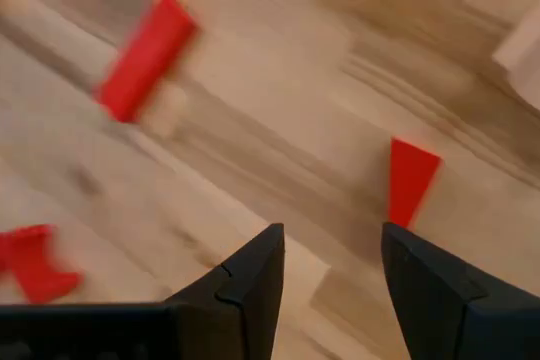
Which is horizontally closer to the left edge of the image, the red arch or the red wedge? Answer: The red arch.
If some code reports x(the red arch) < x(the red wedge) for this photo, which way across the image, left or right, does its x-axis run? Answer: Right.
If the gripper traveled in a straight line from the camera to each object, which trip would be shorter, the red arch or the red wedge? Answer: The red wedge.
